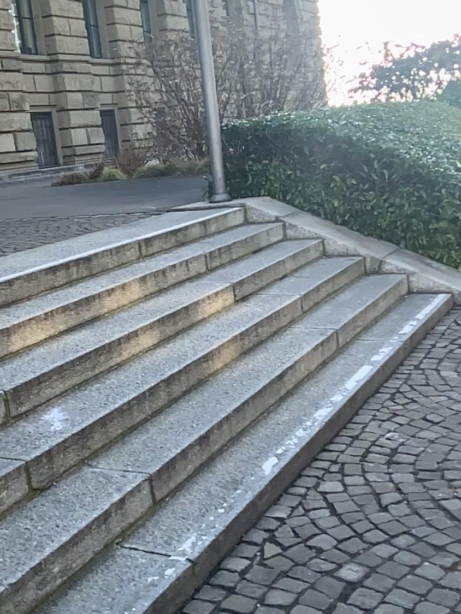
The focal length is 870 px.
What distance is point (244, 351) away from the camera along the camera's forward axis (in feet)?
16.0

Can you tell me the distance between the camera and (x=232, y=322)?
4.84 metres

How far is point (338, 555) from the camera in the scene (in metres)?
3.12

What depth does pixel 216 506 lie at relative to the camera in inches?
132

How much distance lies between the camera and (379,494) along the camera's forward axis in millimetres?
3570

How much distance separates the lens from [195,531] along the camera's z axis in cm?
316

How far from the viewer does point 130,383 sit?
13.4ft

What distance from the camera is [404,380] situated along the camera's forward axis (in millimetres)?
4906
